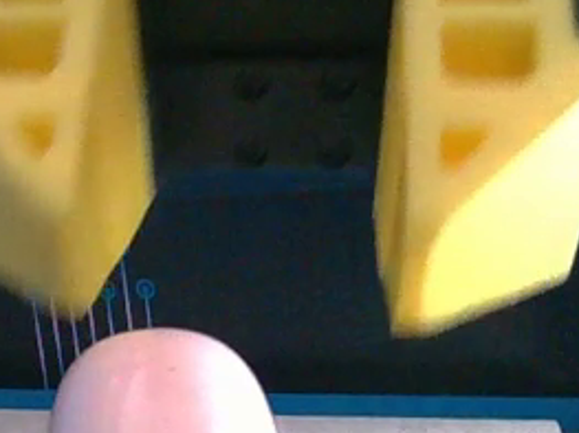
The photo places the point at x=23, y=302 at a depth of 0.762 m.
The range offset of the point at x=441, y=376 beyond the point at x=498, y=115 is 0.615 m.
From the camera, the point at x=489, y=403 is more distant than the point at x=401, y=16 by 0.590 m.
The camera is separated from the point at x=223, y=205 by 0.714 m.
